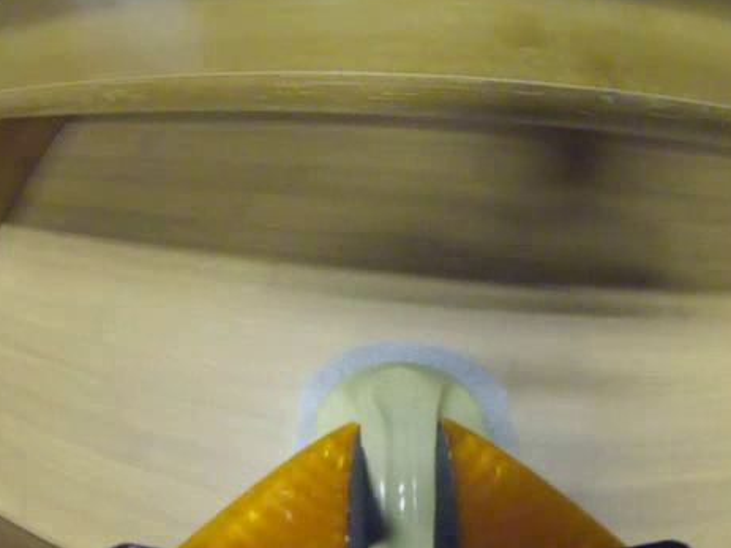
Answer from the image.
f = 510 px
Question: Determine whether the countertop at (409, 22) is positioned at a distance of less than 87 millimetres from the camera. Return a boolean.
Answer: false

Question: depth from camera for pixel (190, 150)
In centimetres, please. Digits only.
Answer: 26.5

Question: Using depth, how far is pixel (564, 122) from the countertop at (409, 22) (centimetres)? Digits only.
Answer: 4.9

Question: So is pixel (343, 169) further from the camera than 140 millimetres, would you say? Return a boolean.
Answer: true

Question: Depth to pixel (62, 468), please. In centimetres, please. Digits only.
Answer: 17.5

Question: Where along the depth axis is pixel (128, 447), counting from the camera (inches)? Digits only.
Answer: 7.1

